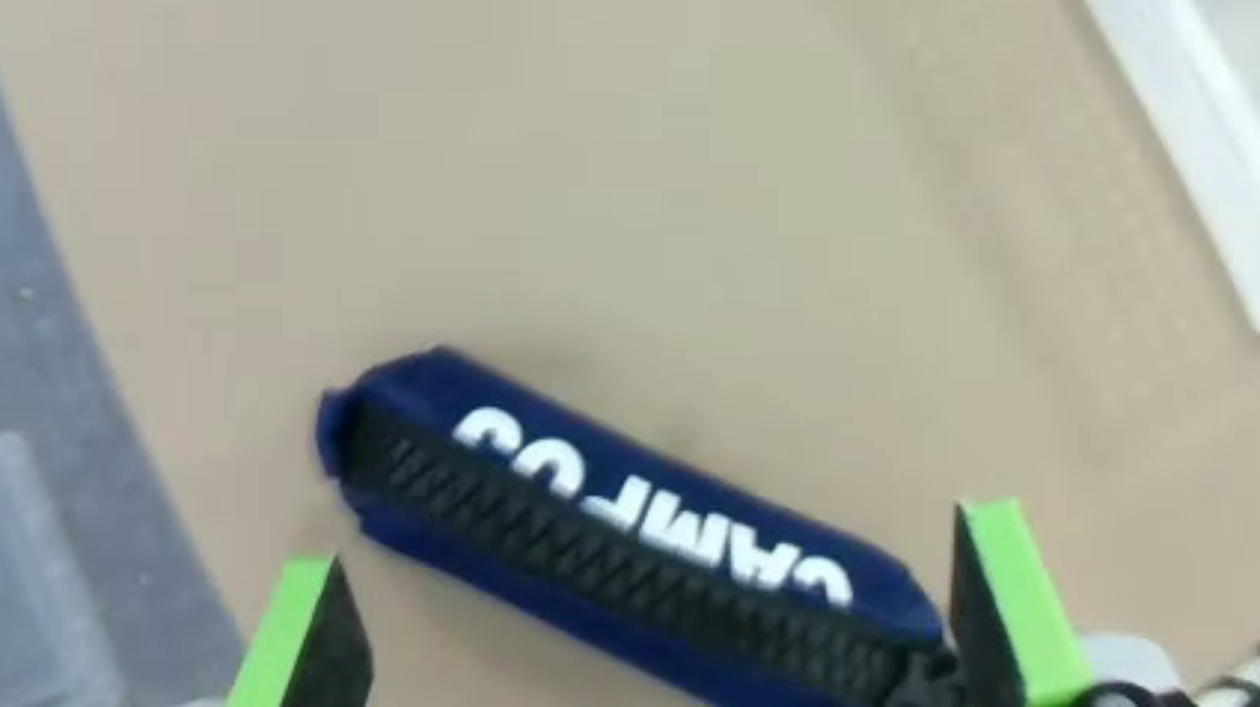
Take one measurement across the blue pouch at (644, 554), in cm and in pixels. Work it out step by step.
True size ≈ 7.4 cm
Endpoints: (601, 649), (686, 466)
Size in pixels = sqrt((686 - 601)^2 + (649 - 466)^2) = 202 px
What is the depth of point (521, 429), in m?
0.374
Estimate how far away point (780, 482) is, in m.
0.392
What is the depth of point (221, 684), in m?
1.225
